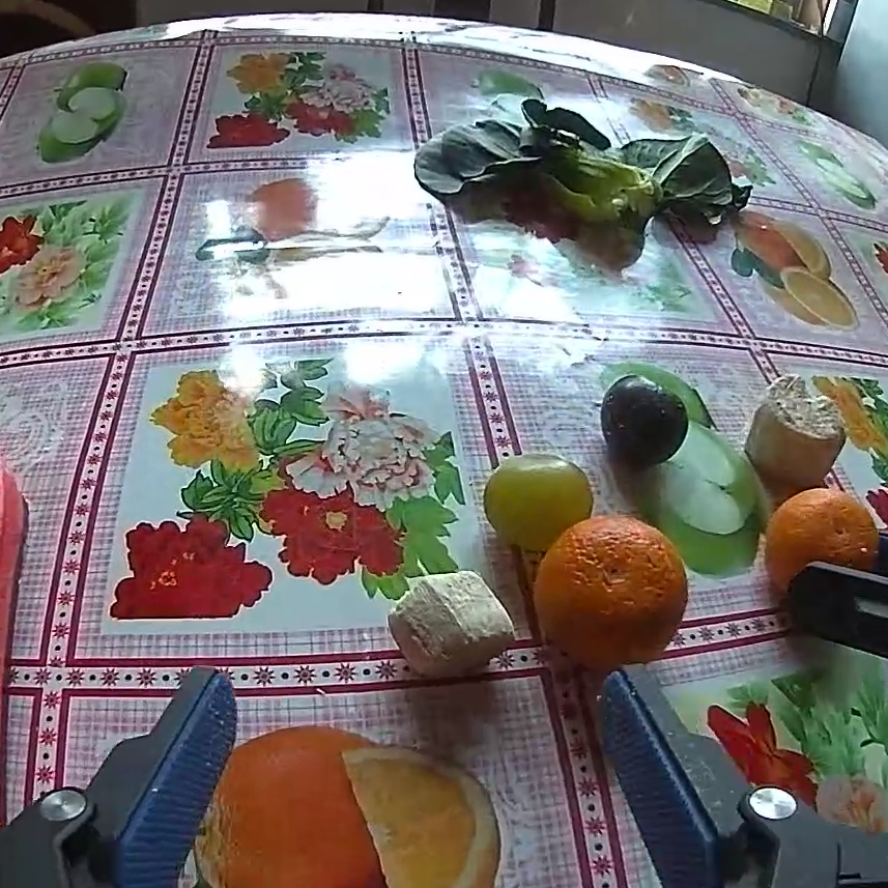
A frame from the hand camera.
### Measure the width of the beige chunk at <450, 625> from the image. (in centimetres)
about 2.3 centimetres

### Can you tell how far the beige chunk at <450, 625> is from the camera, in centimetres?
about 13.0 centimetres

